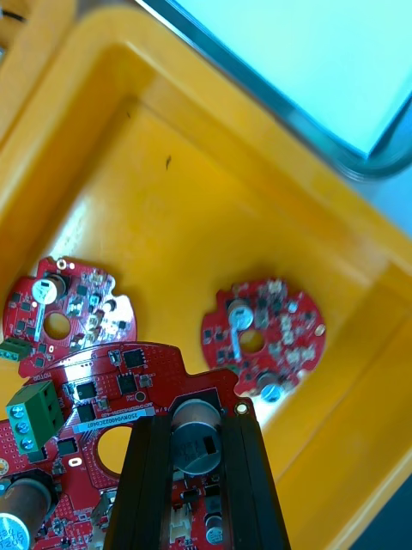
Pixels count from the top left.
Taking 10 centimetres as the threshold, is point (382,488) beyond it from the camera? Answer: Yes
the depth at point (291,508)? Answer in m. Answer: Looks like 0.262 metres.
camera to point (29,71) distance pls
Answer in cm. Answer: Depth: 14.1 centimetres.
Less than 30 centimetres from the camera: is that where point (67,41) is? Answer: Yes
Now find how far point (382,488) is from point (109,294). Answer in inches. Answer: My estimate is 8.7 inches.
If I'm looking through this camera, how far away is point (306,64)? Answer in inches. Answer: It's about 8.5 inches away.
